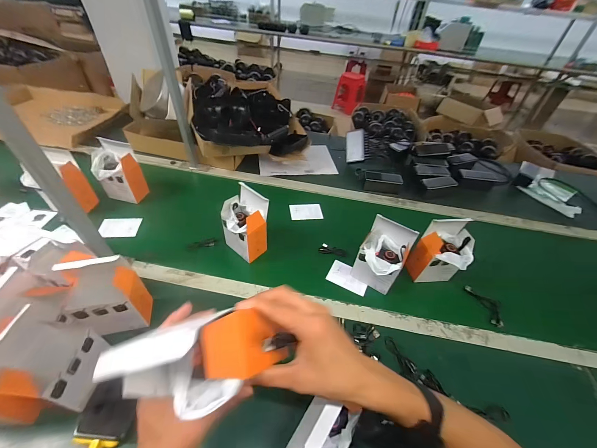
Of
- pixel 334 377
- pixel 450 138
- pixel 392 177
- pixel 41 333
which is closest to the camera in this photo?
pixel 334 377

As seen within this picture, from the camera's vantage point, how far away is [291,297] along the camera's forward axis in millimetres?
294

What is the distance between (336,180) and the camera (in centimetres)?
97.5

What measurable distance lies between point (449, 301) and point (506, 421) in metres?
0.28

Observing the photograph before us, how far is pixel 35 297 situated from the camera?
42.0 cm

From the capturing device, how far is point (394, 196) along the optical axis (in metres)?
0.90

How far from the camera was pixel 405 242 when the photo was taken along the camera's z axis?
0.56 m

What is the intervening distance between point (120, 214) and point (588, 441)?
1.16m

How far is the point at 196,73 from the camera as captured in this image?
2028 millimetres

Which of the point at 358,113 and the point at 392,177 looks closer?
the point at 392,177

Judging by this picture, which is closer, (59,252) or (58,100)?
(59,252)

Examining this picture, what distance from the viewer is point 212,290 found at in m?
0.58

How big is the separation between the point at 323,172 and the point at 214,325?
813mm

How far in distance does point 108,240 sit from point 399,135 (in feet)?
5.88

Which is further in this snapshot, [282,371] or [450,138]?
[450,138]

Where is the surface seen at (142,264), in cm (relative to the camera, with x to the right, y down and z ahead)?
(-37.7, 9.8, 61.9)

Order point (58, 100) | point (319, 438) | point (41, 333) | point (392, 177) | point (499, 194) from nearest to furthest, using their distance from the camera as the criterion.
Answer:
point (319, 438) → point (41, 333) → point (392, 177) → point (499, 194) → point (58, 100)

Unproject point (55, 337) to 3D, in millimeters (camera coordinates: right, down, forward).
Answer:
(-371, 173, 391)

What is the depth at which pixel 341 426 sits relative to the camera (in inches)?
13.37

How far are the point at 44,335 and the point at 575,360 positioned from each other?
99.4cm

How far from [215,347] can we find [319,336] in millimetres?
102

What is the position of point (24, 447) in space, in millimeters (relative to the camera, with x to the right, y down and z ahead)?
(-395, 322, 369)

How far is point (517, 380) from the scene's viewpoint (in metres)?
0.51
